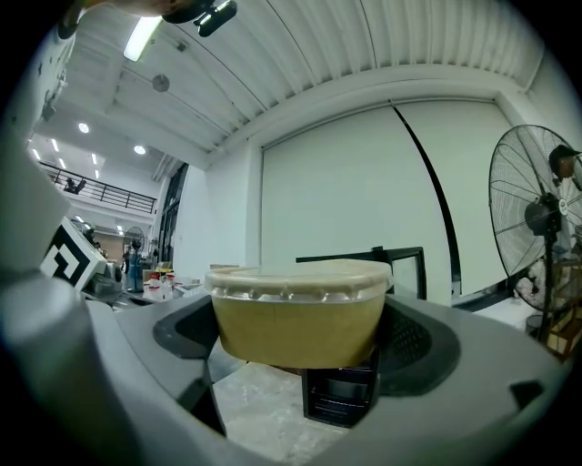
Give the depth of pixel (184, 158) relative to the camera. Use feet. Round it. Tell me briefly. Roughly 6 feet from the viewpoint.
Need depth of pixel (247, 180) from the camera. Use feet. Round it. Tell me briefly. Pixel (247, 180) sits about 5 feet away.
what depth is pixel (184, 288) at
Use feet. Round it. Tell me briefly. The depth is 3 feet.
